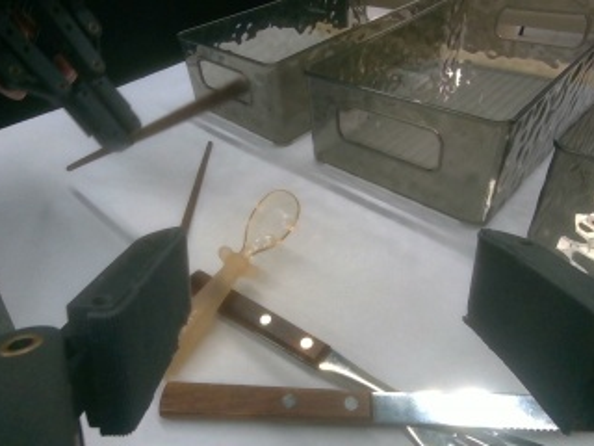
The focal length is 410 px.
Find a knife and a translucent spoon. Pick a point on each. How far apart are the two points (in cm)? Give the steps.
Knife: pixel (427, 407), depth ≈ 17.7 cm
Translucent spoon: pixel (271, 220), depth ≈ 29.3 cm
Gap in the image plane ≈ 11.2 cm
Depth gap = 29.3 - 17.7 = 11.6 cm
Straight-line distance = √(gap in the image plane² + depth gap²) = √(11.2² + 11.6²) = 16.1 cm
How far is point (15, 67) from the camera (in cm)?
21.0
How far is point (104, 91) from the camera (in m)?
0.241
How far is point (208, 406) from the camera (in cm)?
18.3
